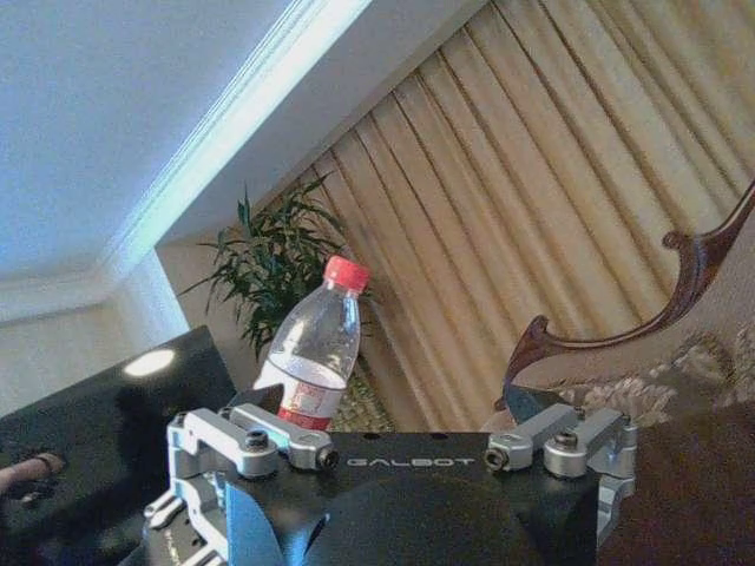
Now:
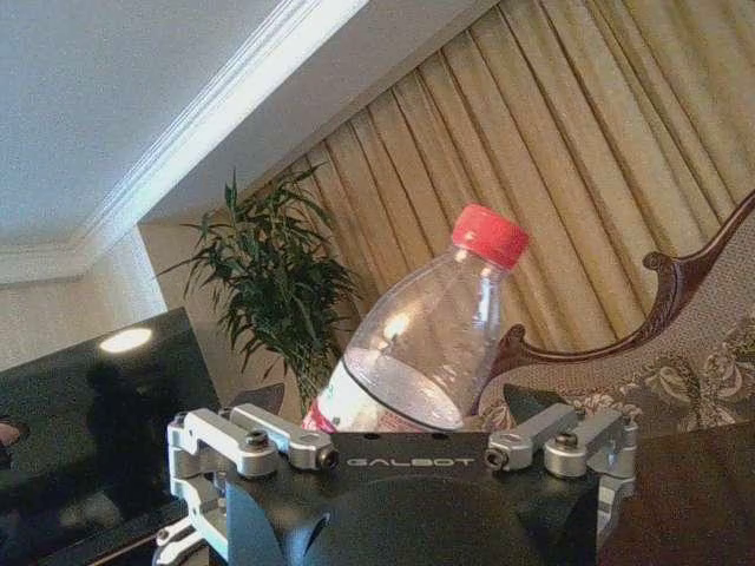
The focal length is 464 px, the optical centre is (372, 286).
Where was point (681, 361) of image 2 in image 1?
[710, 339]
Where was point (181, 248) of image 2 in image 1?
[199, 267]
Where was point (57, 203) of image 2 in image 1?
[76, 233]
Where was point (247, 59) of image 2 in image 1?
[249, 77]
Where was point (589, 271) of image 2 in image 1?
[607, 257]
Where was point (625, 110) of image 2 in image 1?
[630, 92]
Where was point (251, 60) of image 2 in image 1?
[254, 77]
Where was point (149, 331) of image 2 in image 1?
[173, 352]
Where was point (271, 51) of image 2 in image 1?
[273, 66]
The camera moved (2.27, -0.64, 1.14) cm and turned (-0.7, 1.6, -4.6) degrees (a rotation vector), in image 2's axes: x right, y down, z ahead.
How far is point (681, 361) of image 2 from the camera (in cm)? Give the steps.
In image 1: (710, 339)
Lens distortion: small
With the camera's turn undone = (710, 339) rotated by (0.7, -1.6, 4.6) degrees = (685, 358)
Parallax in x = 685 − 681 = 4 px, too small to triangulate
Depth by eye ≈ 146.7 cm
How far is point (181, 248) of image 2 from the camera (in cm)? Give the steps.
In image 1: (199, 267)
Lens distortion: small
With the camera's turn undone = (199, 267) rotated by (0.7, -1.6, 4.6) degrees = (186, 247)
Parallax in x = 186 − 181 = 5 px, too small to triangulate
Depth by eye ≈ 299.8 cm
